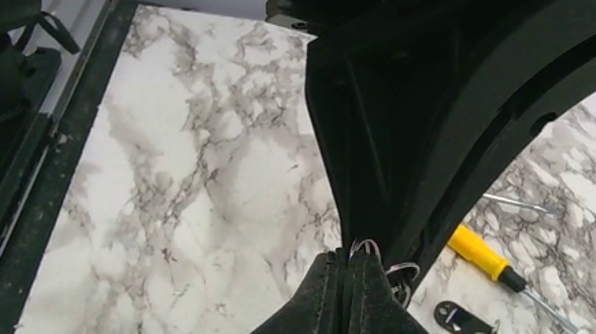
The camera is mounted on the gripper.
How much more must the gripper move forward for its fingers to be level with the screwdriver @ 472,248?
Looks like 157 mm.
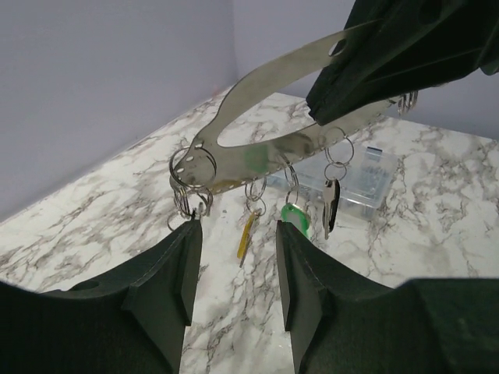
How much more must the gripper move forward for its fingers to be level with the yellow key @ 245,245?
Looks like 130 mm.
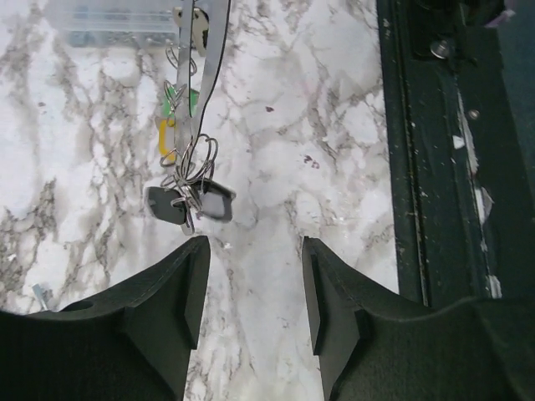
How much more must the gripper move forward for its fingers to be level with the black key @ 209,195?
Looks like 28 mm.
